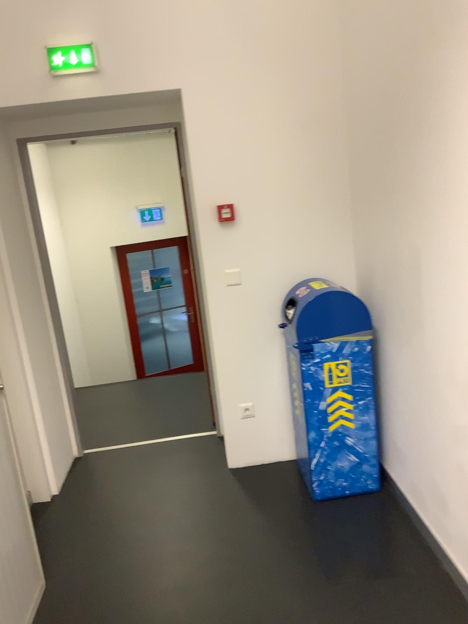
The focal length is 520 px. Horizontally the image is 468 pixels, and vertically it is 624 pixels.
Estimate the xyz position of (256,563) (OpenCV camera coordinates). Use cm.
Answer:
(10, 113, 227)

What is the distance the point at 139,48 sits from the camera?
254 cm

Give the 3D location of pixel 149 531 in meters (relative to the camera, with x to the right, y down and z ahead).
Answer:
(-0.41, 1.11, 2.55)

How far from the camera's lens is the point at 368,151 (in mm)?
2492

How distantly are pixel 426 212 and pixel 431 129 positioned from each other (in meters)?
0.29

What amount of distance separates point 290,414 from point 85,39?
7.40 ft

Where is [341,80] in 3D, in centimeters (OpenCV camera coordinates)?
(55, -114, 262)

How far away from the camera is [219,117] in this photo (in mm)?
2641

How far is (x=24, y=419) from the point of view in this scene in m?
2.48

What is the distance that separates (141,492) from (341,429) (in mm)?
1177

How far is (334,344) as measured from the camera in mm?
2467

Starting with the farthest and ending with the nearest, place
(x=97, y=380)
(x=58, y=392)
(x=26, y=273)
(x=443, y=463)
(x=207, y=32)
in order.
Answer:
(x=97, y=380) → (x=58, y=392) → (x=26, y=273) → (x=207, y=32) → (x=443, y=463)

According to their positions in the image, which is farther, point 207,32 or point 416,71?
point 207,32

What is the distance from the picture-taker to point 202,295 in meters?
2.85

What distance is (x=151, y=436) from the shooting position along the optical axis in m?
3.56

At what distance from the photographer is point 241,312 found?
2.86 m

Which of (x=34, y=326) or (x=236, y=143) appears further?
(x=34, y=326)

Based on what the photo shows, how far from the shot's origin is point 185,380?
4664 mm

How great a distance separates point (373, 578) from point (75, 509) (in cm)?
157

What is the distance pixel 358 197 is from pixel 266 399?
4.04ft

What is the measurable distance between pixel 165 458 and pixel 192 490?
42 cm

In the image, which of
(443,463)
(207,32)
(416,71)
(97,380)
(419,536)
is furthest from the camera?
(97,380)

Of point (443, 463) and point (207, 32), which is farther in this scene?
point (207, 32)
